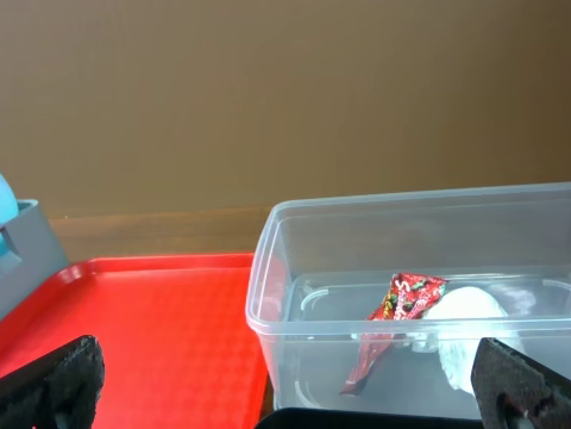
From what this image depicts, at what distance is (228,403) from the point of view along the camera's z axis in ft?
0.982

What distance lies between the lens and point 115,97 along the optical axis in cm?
59.3

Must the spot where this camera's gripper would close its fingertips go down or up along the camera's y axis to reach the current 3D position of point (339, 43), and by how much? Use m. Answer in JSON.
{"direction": "up", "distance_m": 0.269}

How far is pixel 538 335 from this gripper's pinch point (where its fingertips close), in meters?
0.189

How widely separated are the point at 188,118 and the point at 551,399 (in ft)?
1.937

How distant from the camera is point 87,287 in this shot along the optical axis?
47.1cm

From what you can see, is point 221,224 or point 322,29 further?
point 221,224

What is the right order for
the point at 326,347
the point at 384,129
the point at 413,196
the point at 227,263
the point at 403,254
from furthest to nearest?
the point at 384,129, the point at 227,263, the point at 403,254, the point at 413,196, the point at 326,347

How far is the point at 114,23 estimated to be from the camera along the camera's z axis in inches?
21.53

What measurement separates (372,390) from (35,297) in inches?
15.31

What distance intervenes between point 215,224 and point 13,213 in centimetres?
25.8

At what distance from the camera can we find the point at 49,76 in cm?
59.0

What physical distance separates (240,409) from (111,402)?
10.9cm

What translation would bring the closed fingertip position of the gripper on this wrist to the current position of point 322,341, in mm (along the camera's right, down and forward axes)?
(23, 43, 141)

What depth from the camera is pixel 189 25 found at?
21.17 inches

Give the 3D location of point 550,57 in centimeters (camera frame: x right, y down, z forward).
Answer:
(35.1, -20.7, 50.3)

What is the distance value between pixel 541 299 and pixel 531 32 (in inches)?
13.90

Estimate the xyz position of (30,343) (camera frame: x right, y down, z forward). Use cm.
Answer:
(-25.8, 13.1, 38.9)

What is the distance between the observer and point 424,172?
590 mm

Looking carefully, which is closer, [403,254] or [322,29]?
[403,254]

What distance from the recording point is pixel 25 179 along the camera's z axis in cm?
67.4

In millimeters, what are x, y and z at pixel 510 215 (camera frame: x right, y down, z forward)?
(213, 1, 362)

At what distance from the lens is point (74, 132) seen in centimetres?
62.6

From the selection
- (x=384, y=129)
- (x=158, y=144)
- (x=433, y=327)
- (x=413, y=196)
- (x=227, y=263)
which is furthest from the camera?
(x=158, y=144)

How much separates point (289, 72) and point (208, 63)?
11.8 centimetres

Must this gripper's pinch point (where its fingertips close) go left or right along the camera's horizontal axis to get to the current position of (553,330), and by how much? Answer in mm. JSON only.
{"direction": "right", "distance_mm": 149}
